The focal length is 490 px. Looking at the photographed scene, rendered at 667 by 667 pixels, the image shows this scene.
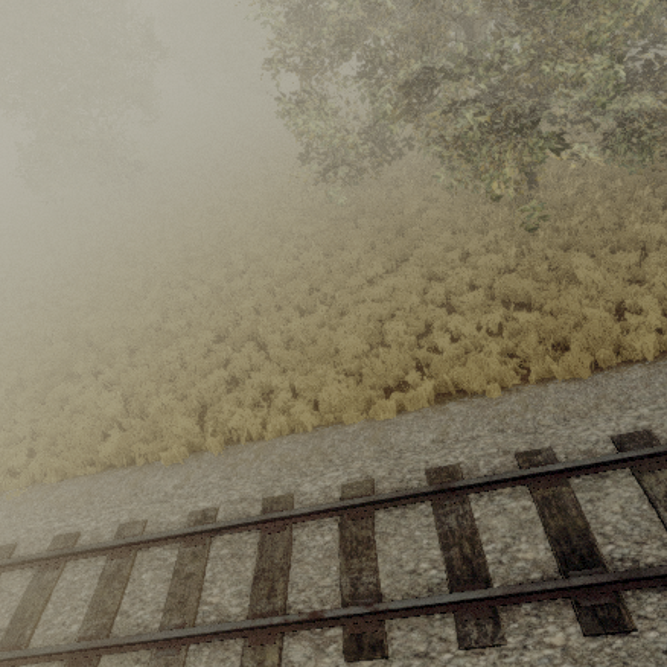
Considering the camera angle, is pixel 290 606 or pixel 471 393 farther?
pixel 471 393

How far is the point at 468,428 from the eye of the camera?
28.5ft

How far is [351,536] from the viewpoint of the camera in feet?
24.7

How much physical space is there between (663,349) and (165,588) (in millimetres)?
9451

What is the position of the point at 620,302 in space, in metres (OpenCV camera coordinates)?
(6.20, -0.72, 10.75)

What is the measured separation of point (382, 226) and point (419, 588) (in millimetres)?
12119

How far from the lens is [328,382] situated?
1078 cm

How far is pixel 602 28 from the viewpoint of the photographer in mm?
7860

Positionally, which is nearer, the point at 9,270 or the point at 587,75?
the point at 587,75

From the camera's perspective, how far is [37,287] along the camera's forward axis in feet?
70.4

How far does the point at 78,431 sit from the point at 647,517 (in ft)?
38.6

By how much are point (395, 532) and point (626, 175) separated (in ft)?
39.1

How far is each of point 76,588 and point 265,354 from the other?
21.2ft

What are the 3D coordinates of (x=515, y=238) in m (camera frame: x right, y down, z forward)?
(5.01, -2.67, 13.46)

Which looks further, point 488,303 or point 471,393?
point 488,303

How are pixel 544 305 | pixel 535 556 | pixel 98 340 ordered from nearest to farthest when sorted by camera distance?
pixel 535 556, pixel 544 305, pixel 98 340

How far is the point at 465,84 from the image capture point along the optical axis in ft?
34.0

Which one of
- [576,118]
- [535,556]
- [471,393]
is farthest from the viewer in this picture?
[576,118]

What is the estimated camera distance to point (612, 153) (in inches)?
489

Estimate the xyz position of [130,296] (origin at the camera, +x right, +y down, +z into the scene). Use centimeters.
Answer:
(-771, -145, 1812)

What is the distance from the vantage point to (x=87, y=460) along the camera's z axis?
11573mm

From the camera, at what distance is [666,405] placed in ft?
25.8
